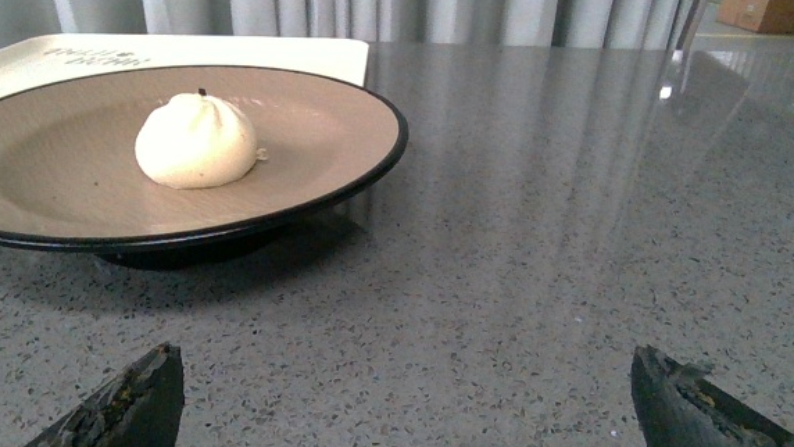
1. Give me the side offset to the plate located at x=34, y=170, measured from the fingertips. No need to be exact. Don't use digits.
left by sixteen centimetres
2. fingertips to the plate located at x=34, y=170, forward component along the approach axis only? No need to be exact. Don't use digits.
seventeen centimetres
